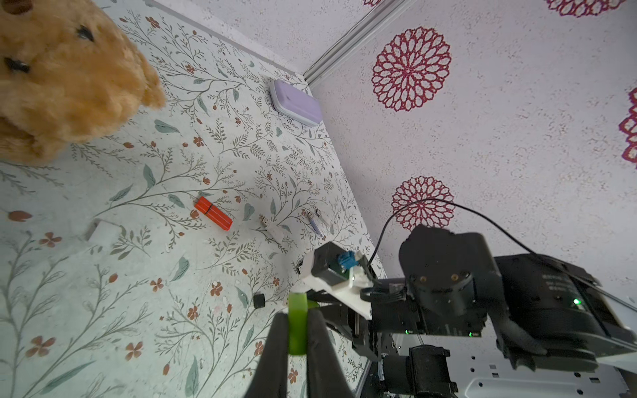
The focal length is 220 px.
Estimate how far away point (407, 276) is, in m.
0.205
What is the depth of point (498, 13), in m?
0.535
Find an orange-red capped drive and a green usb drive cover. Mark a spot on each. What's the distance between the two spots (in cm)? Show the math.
Orange-red capped drive: at (213, 213), depth ≈ 29.9 cm
Green usb drive cover: at (298, 323), depth ≈ 8.5 cm
Offset in the image plane ≈ 12.0 cm
Depth offset = 29.9 - 8.5 = 21.4 cm
Total distance = √(offset in the image plane² + depth offset²) = √(12.0² + 21.4²) = 24.5 cm
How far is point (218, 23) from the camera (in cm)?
46.8
